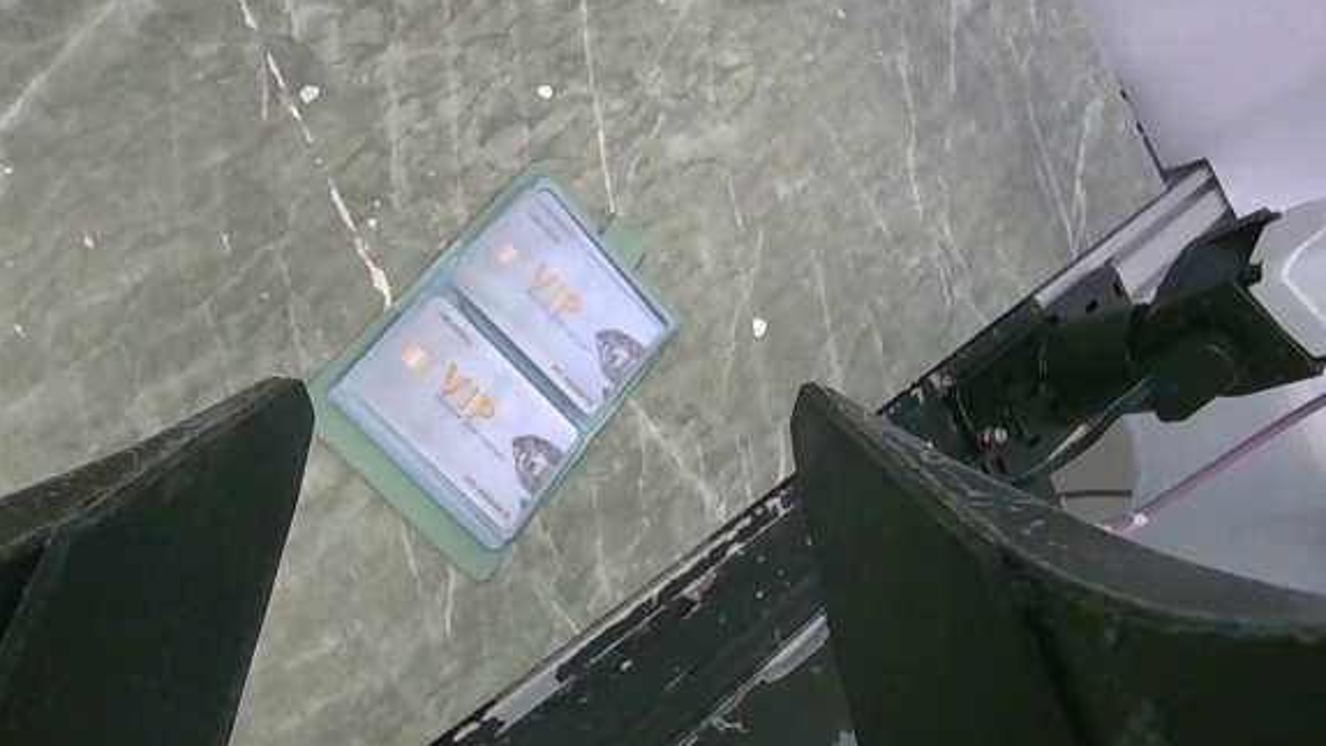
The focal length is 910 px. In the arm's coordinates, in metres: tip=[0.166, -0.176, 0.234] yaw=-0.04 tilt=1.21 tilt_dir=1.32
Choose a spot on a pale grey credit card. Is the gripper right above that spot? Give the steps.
Pale grey credit card: pixel (537, 275)
Spot straight below the gripper: (299, 487)
Error right in the picture ≈ 0.089 m
Error up in the picture ≈ 0.094 m
Picture right, in the arm's axes = (cos(yaw), sin(yaw)) = (cos(-0.04), sin(-0.04)) = (0.999, -0.040)
Picture up, in the arm's axes = (-sin(yaw), cos(yaw)) = (0.040, 0.999)
Move = error right · picture right + error up · picture up = 0.089 · (0.999, -0.040) + 0.094 · (0.040, 0.999) = (0.093, 0.090) m
Target = tip + move = (0.166, -0.176) + (0.093, 0.090) = (0.259, -0.086) m
Length of the move = √(0.093² + 0.090²) = 0.129 m
Lined up (within 0.02 m)? 0.129 ≥ 0.02, so no
